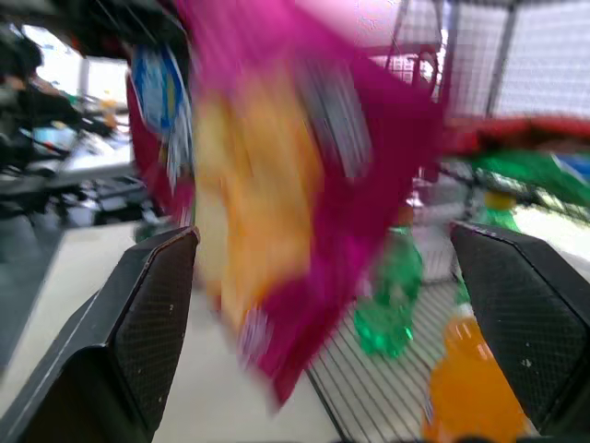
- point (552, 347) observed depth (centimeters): 6.4
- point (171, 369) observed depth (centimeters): 7.6
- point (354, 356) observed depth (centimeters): 38.1
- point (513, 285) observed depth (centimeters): 7.4
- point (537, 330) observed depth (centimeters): 6.8
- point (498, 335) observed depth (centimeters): 8.0
